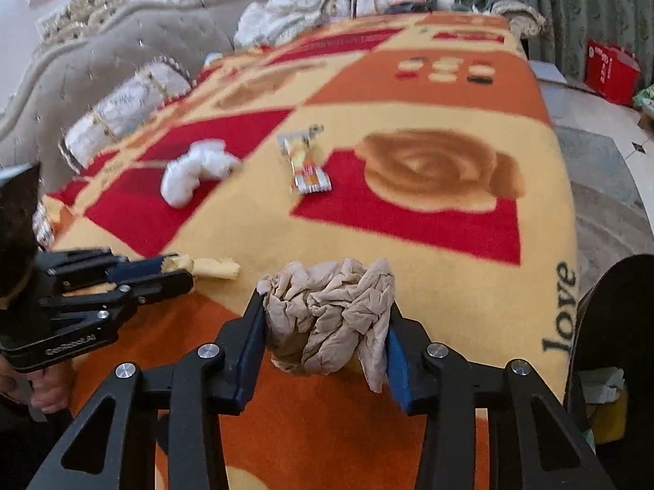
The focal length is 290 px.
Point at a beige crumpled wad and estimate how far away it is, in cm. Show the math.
Pixel: (330, 311)
Opposite edges: (266, 312), (388, 327)
Apparent size = √((388 - 266)² + (327 - 312)²) = 123 px
Real size ≈ 4.3 cm
Depth = focal length · real size / apparent size = 290 · 4.3 / 123 = 10.1 cm
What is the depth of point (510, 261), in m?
0.137
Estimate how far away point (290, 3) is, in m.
1.498
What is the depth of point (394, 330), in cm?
8.8
